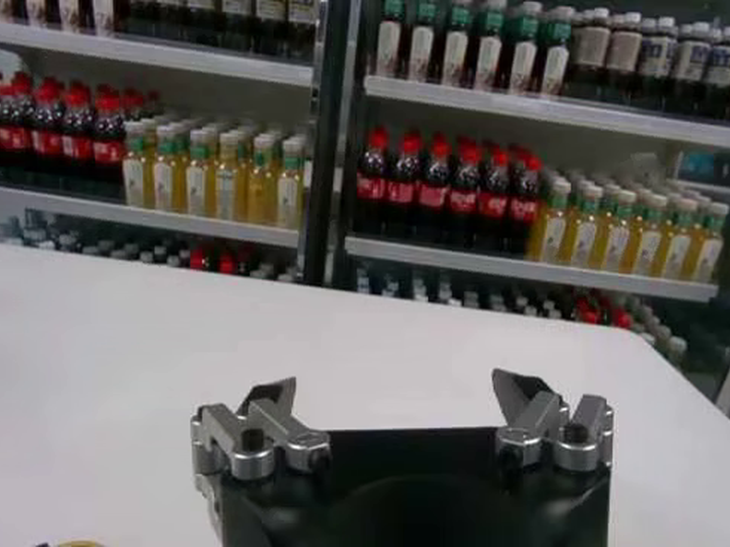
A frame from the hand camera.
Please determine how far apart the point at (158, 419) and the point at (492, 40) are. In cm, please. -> 98.7cm
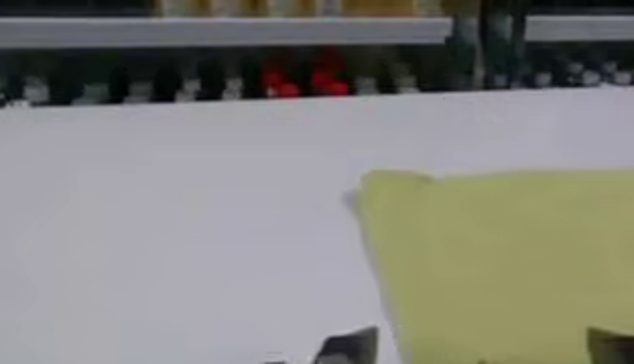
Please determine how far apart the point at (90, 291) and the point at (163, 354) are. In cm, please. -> 5.8cm
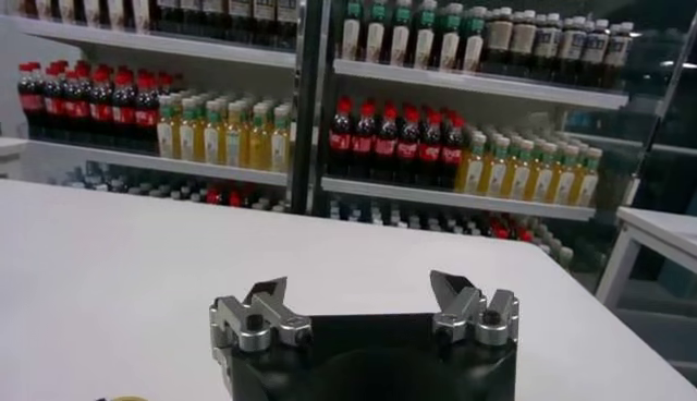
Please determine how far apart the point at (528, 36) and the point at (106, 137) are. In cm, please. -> 133.4cm
